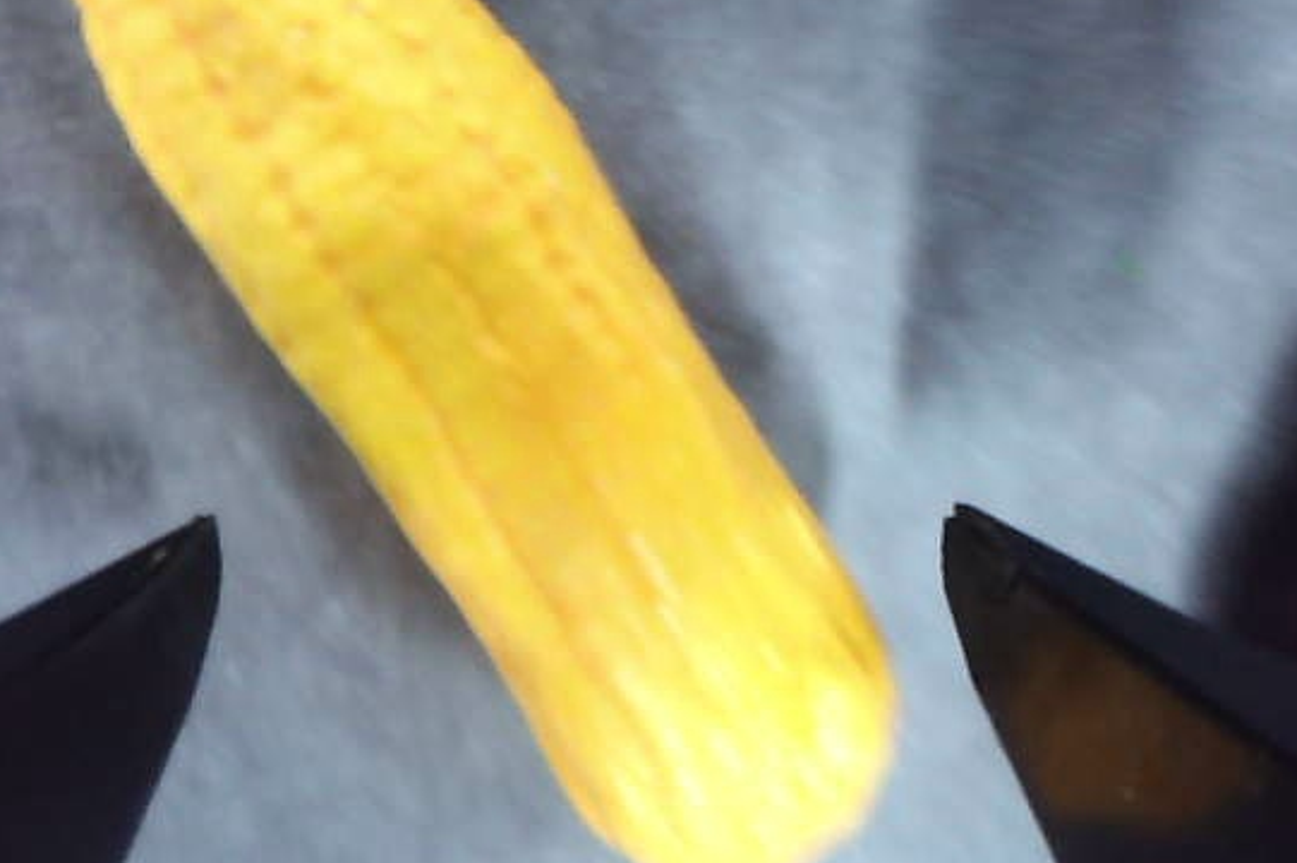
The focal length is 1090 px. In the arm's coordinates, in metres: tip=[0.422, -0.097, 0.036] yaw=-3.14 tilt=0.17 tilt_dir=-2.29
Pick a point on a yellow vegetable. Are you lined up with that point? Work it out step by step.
Yellow vegetable: pixel (389, 183)
Where the gripper would land: (567, 475)
Error right in the picture ~ -0.020 m
Error up in the picture ~ 0.046 m
Picture right, in the arm's axes = (cos(yaw), sin(yaw)) = (cos(-3.14), sin(-3.14)) = (-1.000, -0.002)
Picture up, in the arm's axes = (-sin(yaw), cos(yaw)) = (0.002, -1.000)
Move = error right * picture right + error up * picture up = -0.020 * (-1.000, -0.002) + 0.046 * (0.002, -1.000) = (0.020, -0.046) m
Goal = tip + move = (0.422, -0.097) + (0.020, -0.046) = (0.442, -0.143) m
Length of the move = sqrt(0.020**2 + (-0.046)**2) = 0.050 m
Lined up (within 0.02 m)? 0.050 >= 0.02, so no
